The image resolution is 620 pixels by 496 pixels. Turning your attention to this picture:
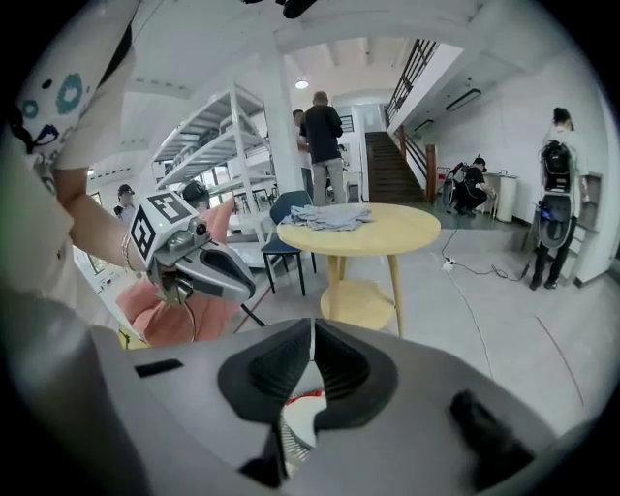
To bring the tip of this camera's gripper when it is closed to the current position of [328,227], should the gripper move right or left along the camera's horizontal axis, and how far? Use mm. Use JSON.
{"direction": "right", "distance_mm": 53}

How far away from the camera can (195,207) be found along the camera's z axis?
4.168 ft

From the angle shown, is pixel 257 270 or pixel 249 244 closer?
pixel 257 270

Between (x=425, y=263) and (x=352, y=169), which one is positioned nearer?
(x=425, y=263)

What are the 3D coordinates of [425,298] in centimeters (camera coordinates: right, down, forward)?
(88.6, 39.5, 95.8)

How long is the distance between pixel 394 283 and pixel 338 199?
1.389 m

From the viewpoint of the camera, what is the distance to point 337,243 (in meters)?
0.332

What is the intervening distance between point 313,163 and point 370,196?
1.970 metres

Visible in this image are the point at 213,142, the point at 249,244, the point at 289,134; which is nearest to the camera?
the point at 213,142

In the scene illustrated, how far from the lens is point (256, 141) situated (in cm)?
137.9

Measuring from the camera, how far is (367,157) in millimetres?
2769

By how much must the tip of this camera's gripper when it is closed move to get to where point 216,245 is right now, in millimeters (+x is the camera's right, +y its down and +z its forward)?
(-149, -58, 105)

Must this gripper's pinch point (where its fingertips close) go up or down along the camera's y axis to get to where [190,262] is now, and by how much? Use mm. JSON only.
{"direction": "up", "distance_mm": 35}

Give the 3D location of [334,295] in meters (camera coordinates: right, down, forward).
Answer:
(0.082, 0.182, 0.545)

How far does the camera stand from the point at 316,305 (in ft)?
3.711

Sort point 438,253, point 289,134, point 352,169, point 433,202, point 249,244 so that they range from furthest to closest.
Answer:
point 352,169
point 433,202
point 249,244
point 438,253
point 289,134

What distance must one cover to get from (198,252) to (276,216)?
4.132 feet

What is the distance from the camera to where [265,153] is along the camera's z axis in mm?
6440

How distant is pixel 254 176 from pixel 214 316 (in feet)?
3.823

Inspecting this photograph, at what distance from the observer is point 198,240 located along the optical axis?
0.184m

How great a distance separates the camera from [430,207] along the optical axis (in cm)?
233.6

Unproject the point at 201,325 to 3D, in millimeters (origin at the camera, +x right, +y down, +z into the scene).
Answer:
(-496, 337, 511)

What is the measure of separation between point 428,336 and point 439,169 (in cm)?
500.3

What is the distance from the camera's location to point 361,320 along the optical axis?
614mm

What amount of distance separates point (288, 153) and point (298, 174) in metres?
0.266

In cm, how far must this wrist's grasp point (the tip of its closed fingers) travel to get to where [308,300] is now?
115.0

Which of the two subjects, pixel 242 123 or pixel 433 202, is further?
pixel 433 202
